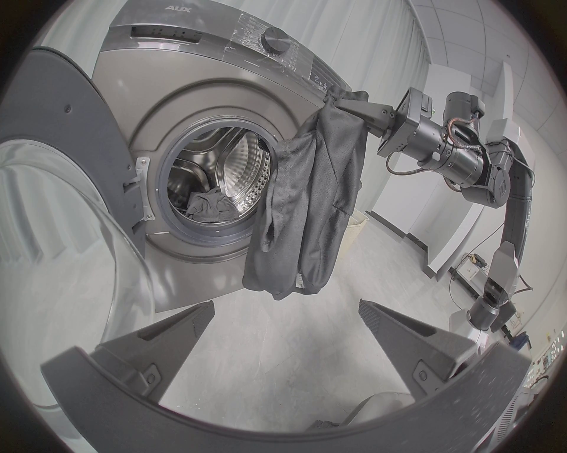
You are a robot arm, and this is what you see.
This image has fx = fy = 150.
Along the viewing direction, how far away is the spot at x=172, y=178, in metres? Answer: 0.479 metres
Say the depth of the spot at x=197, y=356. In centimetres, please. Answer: 36.4 centimetres
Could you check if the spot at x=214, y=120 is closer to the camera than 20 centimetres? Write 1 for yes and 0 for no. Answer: 0
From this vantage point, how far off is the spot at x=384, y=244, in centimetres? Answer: 161.4 centimetres
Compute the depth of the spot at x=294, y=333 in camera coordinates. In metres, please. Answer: 0.547 metres
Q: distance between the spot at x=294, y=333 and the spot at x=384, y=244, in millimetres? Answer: 1587 millimetres
